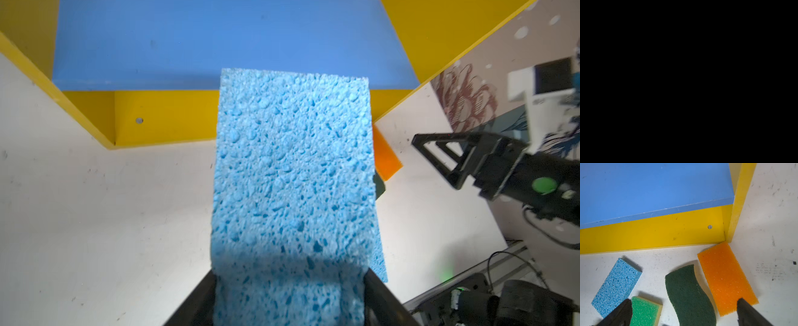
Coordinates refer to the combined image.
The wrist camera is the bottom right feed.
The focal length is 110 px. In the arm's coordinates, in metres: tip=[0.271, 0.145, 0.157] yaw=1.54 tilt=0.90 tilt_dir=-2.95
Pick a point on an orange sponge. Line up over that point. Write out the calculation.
Orange sponge: pixel (725, 278)
Going straight down, the gripper lands at: (701, 296)
Offset right in the image ≈ 0.047 m
Offset up in the image ≈ 0.027 m
Image right, in the arm's axes = (cos(yaw), sin(yaw)) = (cos(1.54), sin(1.54)) = (0.031, 1.000)
Image up, in the arm's axes = (-sin(yaw), cos(yaw)) = (-1.000, 0.031)
Move = offset right · image right + offset up · image up = 0.047 · (0.031, 1.000) + 0.027 · (-1.000, 0.031) = (-0.026, 0.048) m
Goal = tip + move = (0.271, 0.145) + (-0.026, 0.048) = (0.245, 0.193) m
Distance to move = √((-0.026)² + 0.048²) = 0.055 m
Lined up to begin with (within 0.02 m)? 0.055 ≥ 0.02, so no
